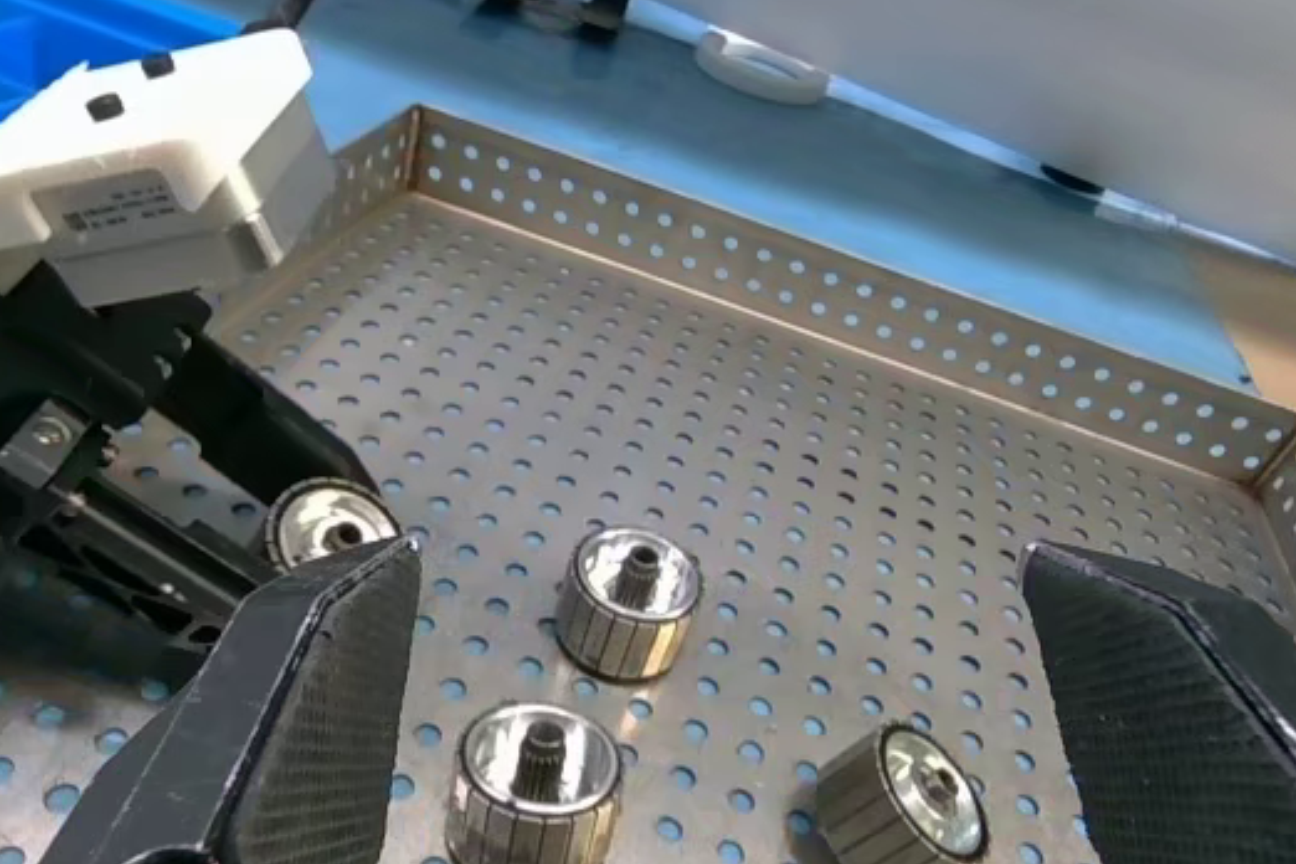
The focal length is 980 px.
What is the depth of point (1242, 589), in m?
0.351
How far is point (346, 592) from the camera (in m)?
0.084
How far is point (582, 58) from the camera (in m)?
0.649
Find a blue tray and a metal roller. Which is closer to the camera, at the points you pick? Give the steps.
Blue tray: pixel (40, 18), depth ~ 38.8 cm
Metal roller: pixel (631, 587), depth ~ 24.7 cm
Depths: 24.7 < 38.8
Closer to the camera: metal roller
